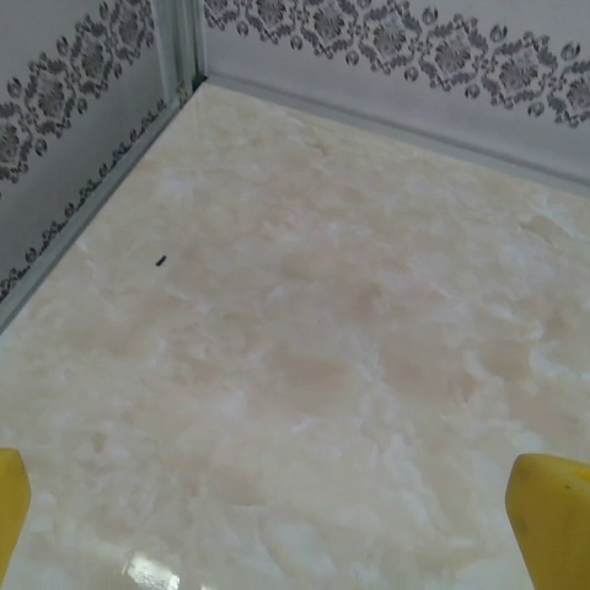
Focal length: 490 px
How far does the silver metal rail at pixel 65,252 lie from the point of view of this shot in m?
0.400 m
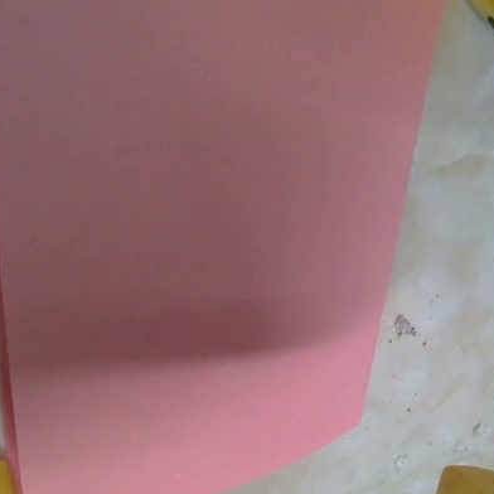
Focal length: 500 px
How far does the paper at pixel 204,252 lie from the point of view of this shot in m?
0.100 m
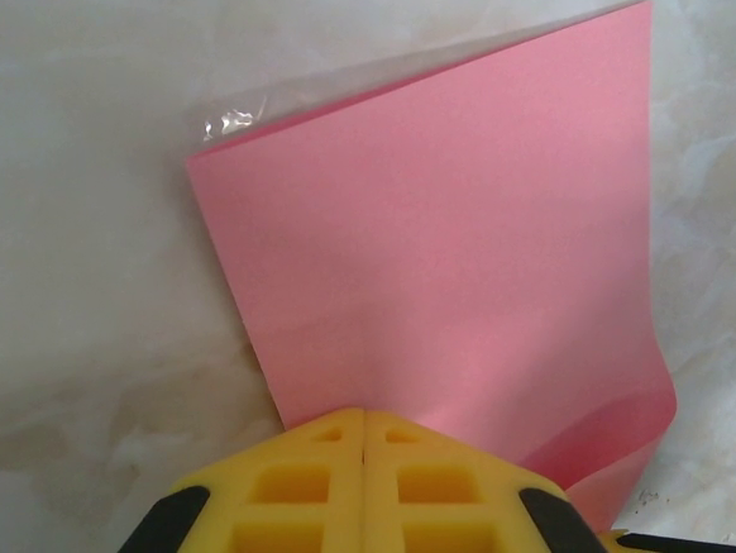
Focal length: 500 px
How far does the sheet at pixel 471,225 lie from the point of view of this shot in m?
0.092 m
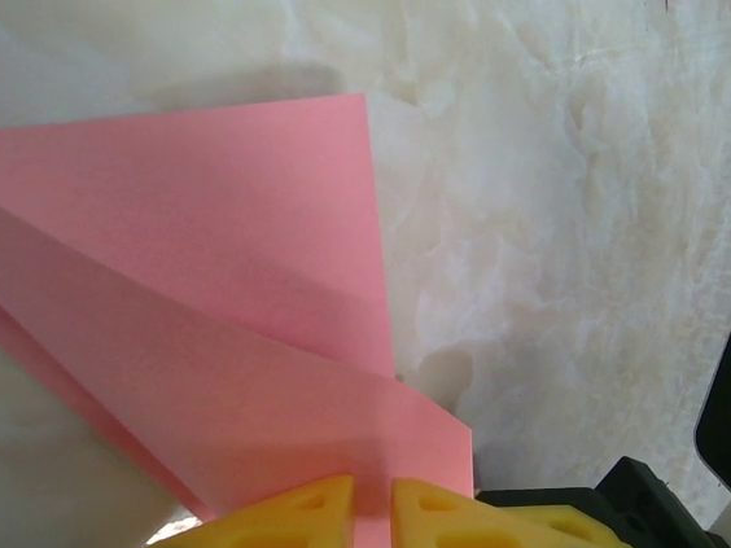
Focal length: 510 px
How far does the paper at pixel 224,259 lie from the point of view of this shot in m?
0.087 m
